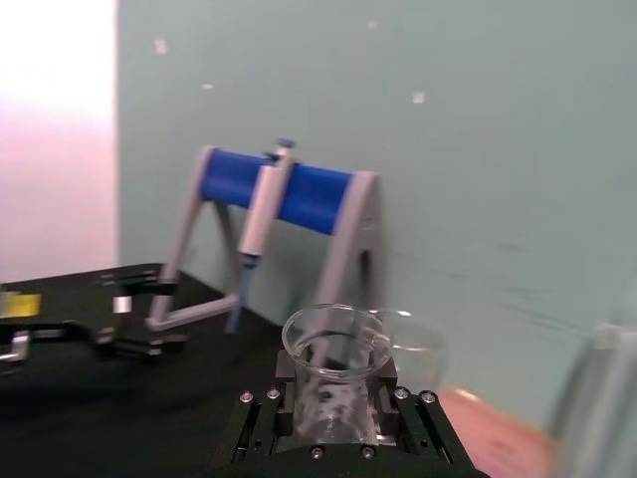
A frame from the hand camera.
camera-to-surface at [545, 283] distance:
377 millimeters
deeper object, the surface at [263, 357] vs the surface at [563, 309]:
The surface at [263, 357]
distance camera to the surface at [269, 126]:
613 millimeters
further back: the surface at [48, 71] or the surface at [602, 217]:
The surface at [48, 71]
camera range to the surface at [250, 121]:
642 millimeters
